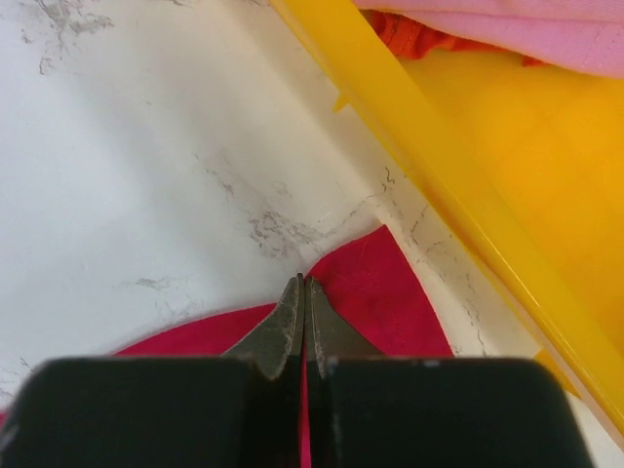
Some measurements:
The camera's distance to the yellow tray @ x=419, y=127 comes out to 88 mm.
Looking through the camera, the point at x=37, y=78 is about 143 mm away.
The picture puts the point at x=476, y=112 at a depth of 149 mm.
Looking through the camera, the point at x=366, y=48 is about 86 mm away.
